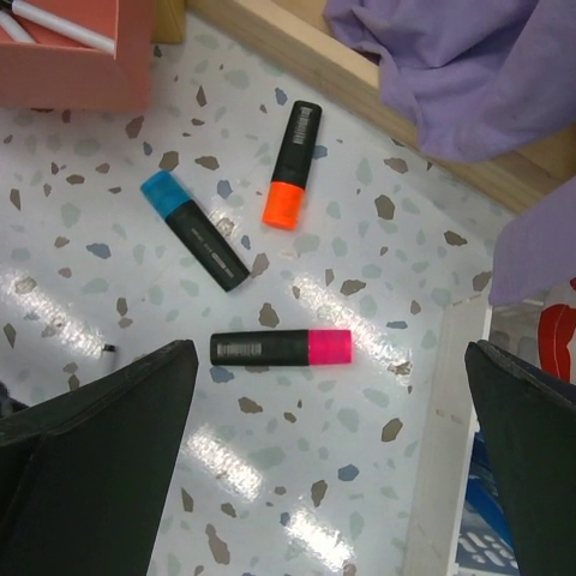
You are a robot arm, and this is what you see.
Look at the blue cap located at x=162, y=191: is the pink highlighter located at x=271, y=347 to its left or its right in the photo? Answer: right
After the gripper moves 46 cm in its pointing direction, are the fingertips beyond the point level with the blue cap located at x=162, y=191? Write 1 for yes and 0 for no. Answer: 1
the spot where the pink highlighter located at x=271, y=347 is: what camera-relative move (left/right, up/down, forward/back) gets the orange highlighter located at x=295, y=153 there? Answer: left: 1.6 cm, down: 15.0 cm, back: 2.1 cm
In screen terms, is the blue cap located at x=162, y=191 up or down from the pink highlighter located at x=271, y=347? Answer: up
